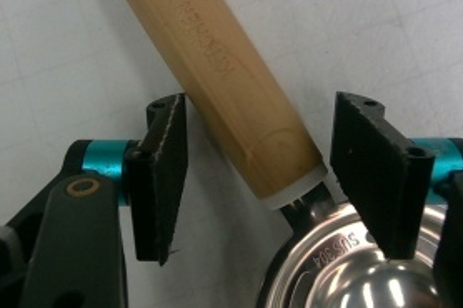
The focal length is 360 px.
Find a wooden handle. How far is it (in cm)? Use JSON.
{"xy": [197, 34], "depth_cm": 9.5}
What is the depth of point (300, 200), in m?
0.09
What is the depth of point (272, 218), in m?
0.11
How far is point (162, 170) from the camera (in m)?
0.07
